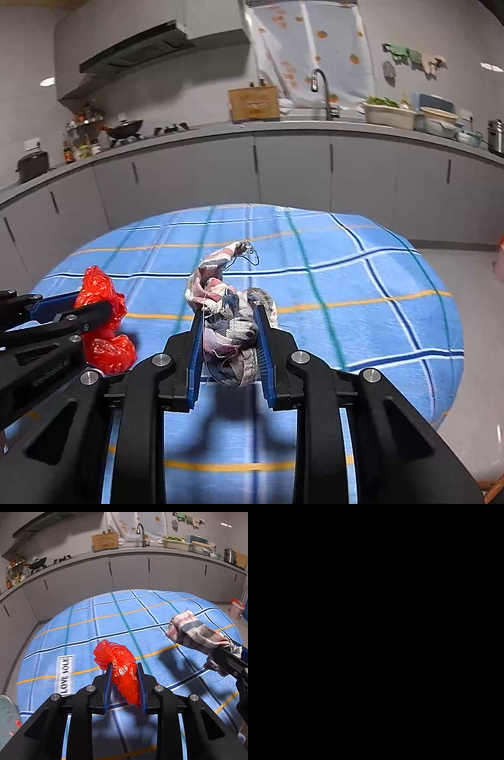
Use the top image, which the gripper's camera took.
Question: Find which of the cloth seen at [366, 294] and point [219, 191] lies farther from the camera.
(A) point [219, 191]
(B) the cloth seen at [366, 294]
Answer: A

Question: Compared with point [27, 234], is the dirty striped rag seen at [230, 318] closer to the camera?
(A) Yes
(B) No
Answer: A

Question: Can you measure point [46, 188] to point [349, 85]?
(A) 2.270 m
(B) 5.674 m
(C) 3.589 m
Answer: A

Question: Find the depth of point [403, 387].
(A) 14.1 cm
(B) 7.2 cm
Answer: A

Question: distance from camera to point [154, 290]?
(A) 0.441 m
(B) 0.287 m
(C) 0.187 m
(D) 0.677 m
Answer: B

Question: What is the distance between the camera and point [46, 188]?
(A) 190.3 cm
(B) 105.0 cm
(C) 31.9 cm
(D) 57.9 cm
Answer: B

